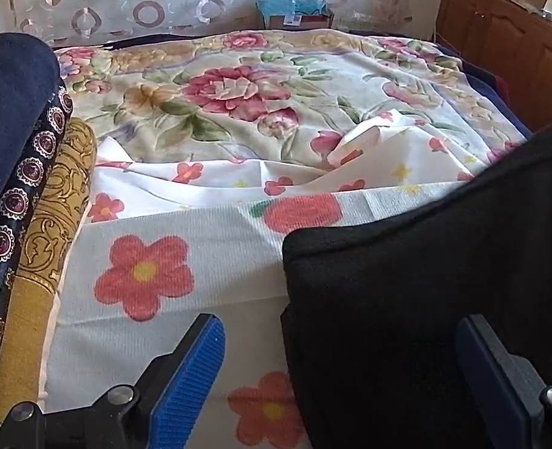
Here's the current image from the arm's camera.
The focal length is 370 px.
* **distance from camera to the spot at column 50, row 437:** 6.5 centimetres
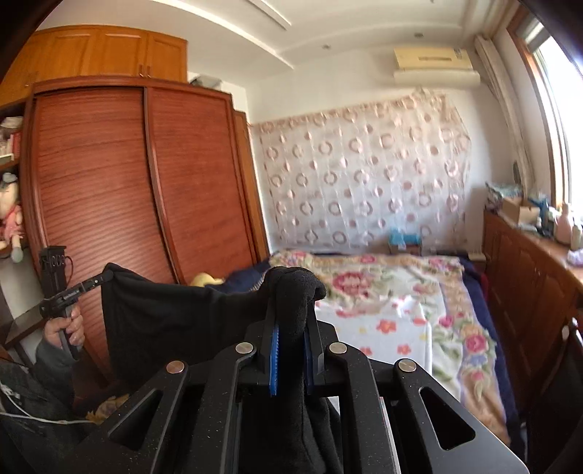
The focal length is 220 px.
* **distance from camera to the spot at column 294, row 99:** 208.1 centimetres
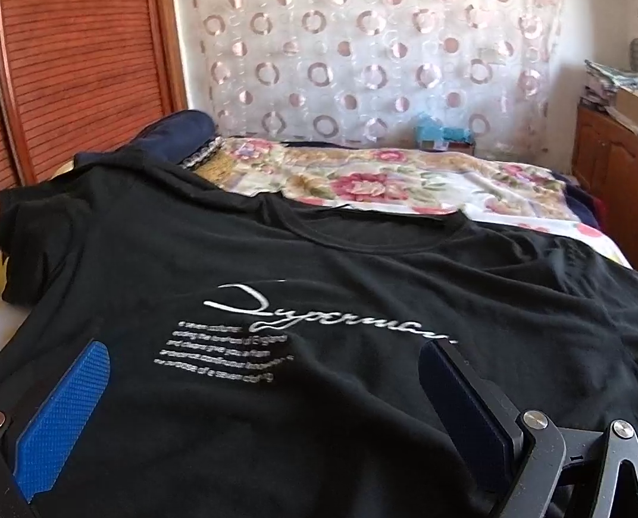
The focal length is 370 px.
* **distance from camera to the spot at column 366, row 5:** 164.9 centimetres
